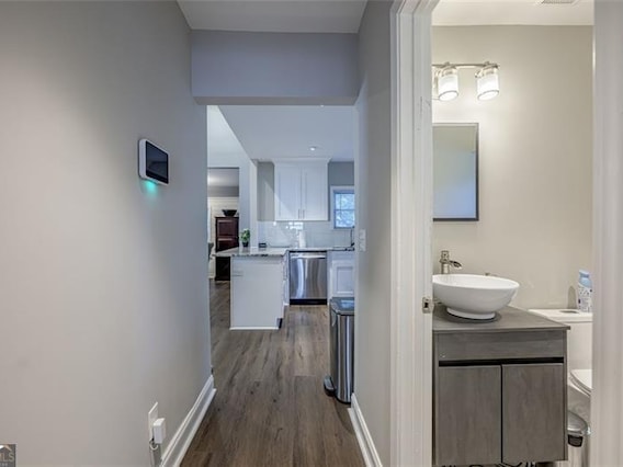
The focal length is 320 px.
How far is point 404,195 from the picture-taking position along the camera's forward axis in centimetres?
123

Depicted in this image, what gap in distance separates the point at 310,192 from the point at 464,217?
3749 millimetres

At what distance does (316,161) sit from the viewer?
5.39 metres

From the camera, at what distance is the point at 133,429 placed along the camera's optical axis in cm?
117

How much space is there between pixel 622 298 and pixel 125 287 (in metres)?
1.32

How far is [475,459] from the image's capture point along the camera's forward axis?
1379 millimetres

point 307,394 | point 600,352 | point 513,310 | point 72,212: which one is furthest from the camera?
point 307,394

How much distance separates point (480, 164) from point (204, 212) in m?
1.82

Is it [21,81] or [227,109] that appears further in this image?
[227,109]

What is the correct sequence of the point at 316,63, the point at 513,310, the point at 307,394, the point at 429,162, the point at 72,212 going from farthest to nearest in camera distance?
the point at 307,394
the point at 316,63
the point at 513,310
the point at 429,162
the point at 72,212

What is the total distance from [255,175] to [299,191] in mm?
819

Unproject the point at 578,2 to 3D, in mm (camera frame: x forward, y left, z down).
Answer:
(1748, -1424, -1235)

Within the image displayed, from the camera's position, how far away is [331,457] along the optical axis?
1702 millimetres

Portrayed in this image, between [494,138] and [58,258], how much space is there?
2180 mm

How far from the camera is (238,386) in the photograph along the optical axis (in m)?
2.42

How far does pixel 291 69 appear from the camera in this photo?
1.95m

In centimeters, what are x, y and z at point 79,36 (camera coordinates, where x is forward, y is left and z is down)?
(89, 68, -58)

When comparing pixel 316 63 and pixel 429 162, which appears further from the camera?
pixel 316 63

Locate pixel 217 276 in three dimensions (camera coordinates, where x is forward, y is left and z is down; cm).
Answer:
(804, 243, 112)

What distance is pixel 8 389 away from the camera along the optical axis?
2.27ft

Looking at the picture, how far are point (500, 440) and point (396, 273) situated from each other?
88cm

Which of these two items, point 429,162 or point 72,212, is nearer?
point 72,212

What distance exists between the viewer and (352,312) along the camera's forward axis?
223cm
